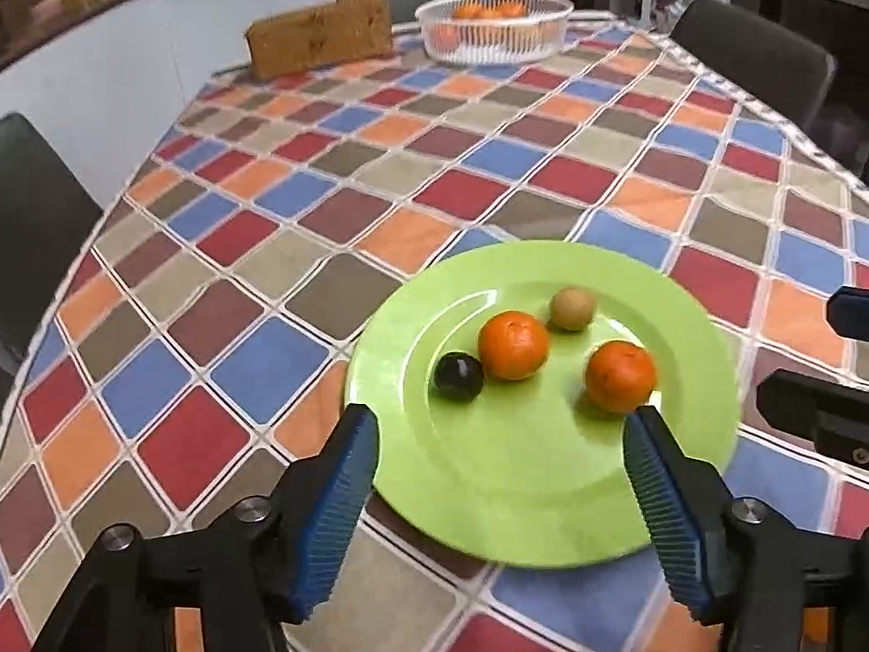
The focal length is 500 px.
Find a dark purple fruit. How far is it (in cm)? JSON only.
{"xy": [459, 374], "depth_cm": 25.8}
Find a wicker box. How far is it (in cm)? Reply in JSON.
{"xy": [342, 31], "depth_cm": 72.4}
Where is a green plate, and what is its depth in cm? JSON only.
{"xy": [517, 477], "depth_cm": 23.6}
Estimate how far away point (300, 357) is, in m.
0.301
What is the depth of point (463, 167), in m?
0.466
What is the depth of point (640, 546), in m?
0.192
